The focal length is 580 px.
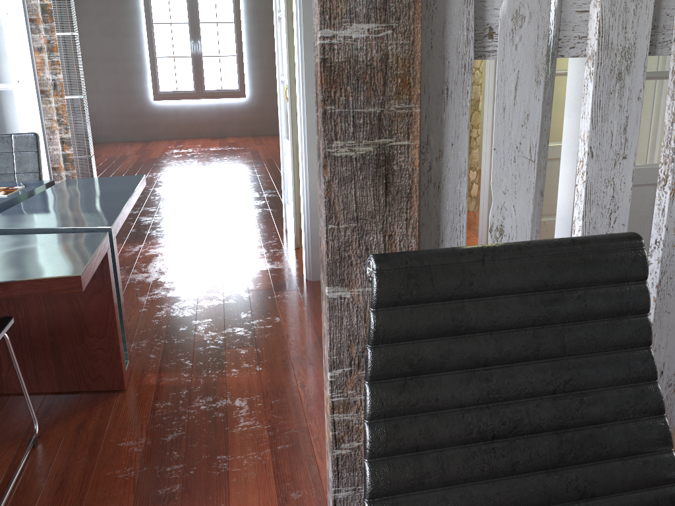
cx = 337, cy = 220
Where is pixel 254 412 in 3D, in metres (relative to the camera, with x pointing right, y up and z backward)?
(-0.31, -0.73, -2.22)

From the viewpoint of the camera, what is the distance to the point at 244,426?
83.9 inches

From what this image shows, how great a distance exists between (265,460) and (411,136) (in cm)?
136

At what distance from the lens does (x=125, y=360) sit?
249 cm

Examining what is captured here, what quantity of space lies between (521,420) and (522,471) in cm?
7

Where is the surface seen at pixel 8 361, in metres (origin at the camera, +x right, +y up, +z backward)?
(-1.31, -0.56, -2.33)

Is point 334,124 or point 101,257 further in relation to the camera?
point 101,257

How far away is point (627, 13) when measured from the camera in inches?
43.8

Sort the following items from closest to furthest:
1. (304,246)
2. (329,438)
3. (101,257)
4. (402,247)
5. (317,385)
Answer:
(402,247), (329,438), (101,257), (317,385), (304,246)

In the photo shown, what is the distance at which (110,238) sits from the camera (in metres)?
2.35

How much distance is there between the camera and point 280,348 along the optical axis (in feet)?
8.89

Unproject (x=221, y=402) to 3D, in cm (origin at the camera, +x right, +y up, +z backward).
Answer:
(-46, -71, -229)

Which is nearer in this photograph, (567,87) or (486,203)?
(567,87)

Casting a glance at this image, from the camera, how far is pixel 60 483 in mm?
1858

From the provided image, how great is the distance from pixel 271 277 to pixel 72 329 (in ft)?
4.75

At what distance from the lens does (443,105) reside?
1084 millimetres

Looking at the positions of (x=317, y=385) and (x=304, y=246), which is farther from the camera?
(x=304, y=246)

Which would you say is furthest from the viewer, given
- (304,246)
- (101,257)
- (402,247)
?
(304,246)

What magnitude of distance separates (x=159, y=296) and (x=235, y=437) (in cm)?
148

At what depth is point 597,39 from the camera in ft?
3.66

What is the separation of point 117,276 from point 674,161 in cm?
201

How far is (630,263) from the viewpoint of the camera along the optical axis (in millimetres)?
852

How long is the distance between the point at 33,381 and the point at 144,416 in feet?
1.72
